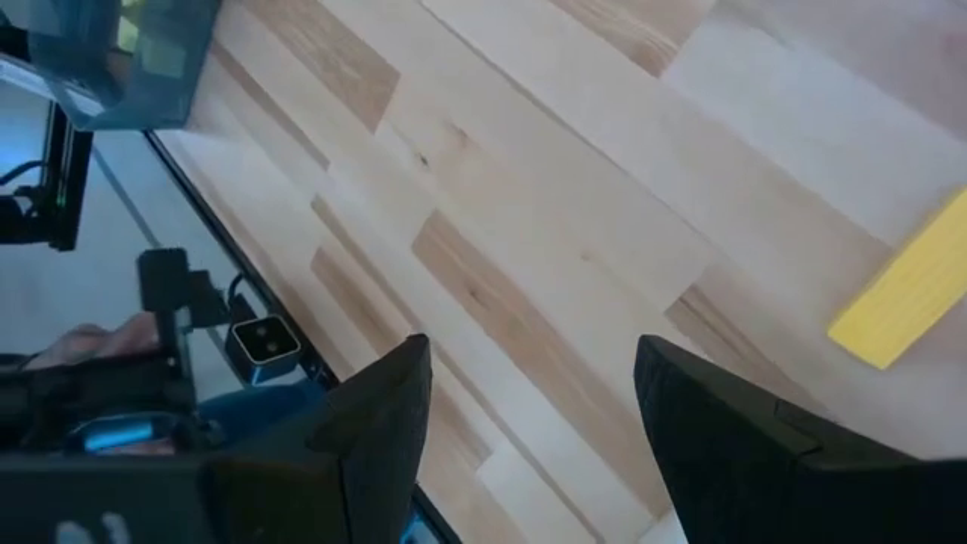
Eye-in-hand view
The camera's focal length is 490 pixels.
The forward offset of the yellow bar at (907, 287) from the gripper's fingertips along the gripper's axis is 7.9 cm.
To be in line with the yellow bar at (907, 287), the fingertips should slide 15.2 cm right.
